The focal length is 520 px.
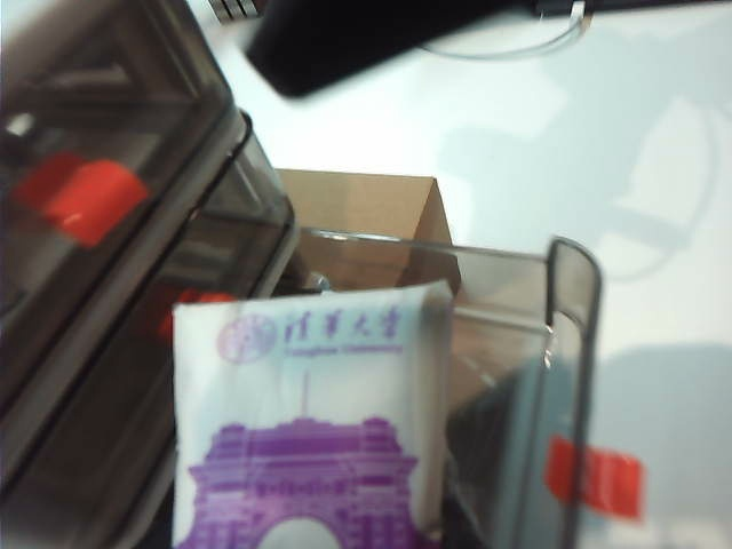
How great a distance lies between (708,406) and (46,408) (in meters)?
0.274

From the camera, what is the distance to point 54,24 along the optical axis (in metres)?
0.106

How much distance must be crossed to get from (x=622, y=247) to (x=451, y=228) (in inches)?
4.28

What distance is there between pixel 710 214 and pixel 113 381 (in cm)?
33.3

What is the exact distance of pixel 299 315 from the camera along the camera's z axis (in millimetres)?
93

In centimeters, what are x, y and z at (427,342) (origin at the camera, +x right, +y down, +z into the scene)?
(0.9, 1.1, 8.9)

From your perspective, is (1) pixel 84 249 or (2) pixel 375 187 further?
(2) pixel 375 187

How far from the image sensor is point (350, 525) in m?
0.078

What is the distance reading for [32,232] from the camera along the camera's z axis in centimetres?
10.7

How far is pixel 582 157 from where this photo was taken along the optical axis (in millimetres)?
371

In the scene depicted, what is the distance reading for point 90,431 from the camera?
0.127m

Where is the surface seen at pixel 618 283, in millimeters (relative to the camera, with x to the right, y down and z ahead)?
(142, 4, 305)

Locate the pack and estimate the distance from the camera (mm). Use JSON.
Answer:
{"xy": [309, 439], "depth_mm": 83}

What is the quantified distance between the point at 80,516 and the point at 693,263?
315 millimetres

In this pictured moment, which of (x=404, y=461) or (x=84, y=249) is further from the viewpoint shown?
(x=84, y=249)

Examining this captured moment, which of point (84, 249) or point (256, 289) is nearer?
point (84, 249)

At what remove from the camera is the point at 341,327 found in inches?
3.58

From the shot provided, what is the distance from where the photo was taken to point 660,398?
0.856 ft
